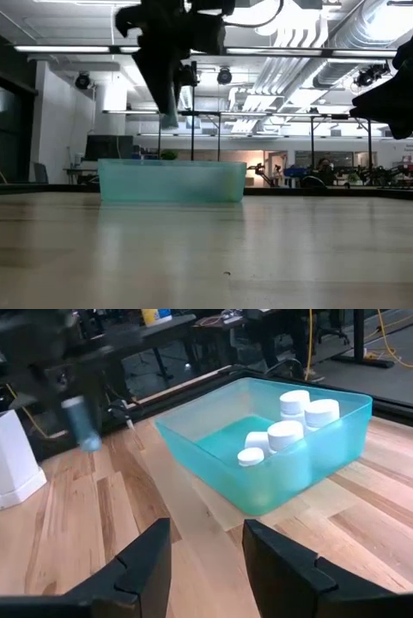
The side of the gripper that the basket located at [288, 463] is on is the right.
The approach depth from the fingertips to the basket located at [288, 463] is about 8 inches.
